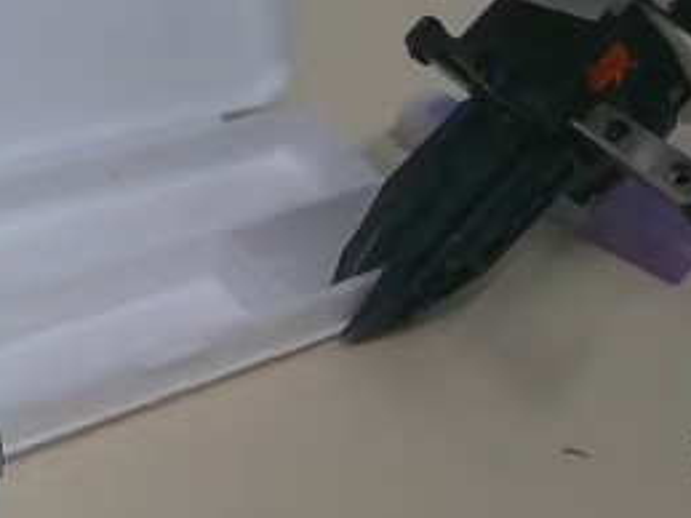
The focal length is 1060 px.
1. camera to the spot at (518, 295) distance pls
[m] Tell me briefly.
Looking through the camera, the spot at (518, 295) is about 0.320 metres away.
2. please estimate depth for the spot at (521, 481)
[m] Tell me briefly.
The spot at (521, 481) lies at roughly 0.260 metres from the camera.
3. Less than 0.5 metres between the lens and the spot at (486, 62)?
yes
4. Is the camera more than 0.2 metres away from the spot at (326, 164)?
yes
